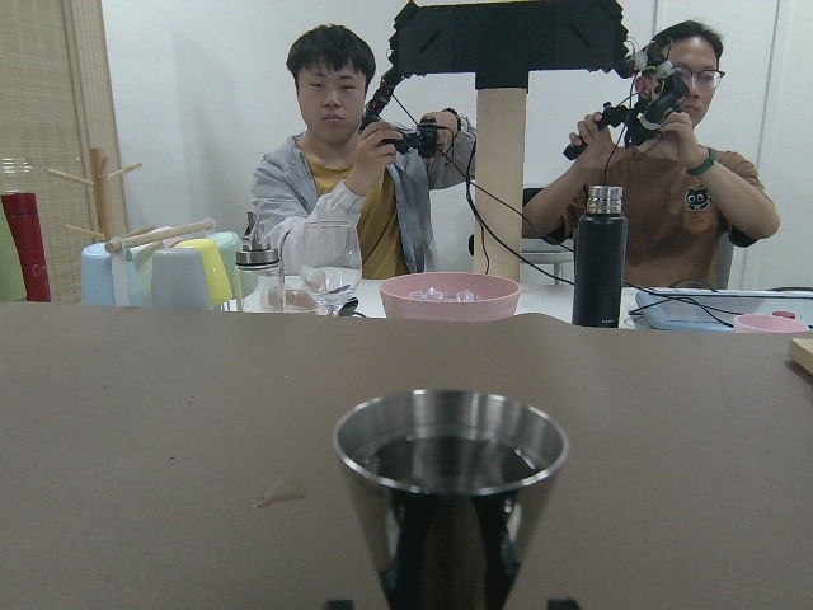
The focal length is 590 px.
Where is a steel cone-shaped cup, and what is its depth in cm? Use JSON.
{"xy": [450, 470], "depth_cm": 13.8}
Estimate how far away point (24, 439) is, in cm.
36.8
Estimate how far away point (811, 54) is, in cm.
212.6
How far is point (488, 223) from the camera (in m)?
1.17
